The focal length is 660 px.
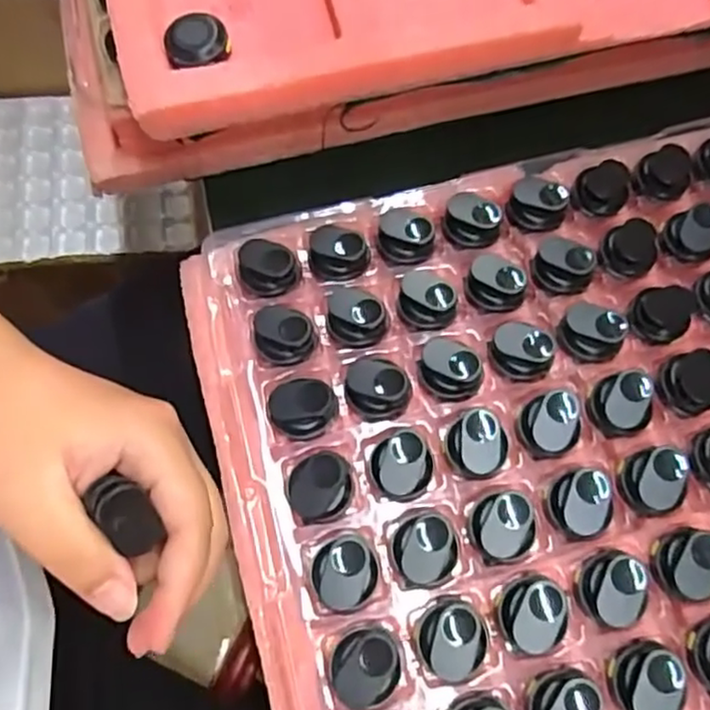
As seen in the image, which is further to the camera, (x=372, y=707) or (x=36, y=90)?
(x=36, y=90)

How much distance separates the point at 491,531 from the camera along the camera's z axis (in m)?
0.281

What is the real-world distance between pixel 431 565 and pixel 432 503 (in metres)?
0.028

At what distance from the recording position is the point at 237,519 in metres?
0.301

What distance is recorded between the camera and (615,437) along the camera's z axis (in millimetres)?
307

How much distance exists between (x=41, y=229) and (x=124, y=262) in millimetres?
272

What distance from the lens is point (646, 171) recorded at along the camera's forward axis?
0.353 metres

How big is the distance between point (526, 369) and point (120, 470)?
185 mm

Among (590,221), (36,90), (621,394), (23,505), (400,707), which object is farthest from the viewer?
(36,90)

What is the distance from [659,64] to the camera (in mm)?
391

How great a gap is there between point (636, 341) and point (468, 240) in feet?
0.321

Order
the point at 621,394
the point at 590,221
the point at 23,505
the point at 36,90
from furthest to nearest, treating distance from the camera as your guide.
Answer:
the point at 36,90 > the point at 590,221 > the point at 621,394 > the point at 23,505

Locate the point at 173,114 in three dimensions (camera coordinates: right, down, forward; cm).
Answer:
(-8.1, -10.8, 29.4)

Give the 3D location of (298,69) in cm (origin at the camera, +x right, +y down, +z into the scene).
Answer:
(-2.5, -12.9, 29.3)

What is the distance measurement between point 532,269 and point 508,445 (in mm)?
95

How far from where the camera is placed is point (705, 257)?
334mm

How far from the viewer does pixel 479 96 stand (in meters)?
0.385

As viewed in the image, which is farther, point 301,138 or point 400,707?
point 301,138

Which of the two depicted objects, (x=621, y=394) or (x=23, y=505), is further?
(x=621, y=394)

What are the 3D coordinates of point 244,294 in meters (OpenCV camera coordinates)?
(-0.055, -0.031, 0.333)

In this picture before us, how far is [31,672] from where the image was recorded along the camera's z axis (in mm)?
339

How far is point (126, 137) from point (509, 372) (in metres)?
0.235

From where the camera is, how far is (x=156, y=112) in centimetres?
29.1
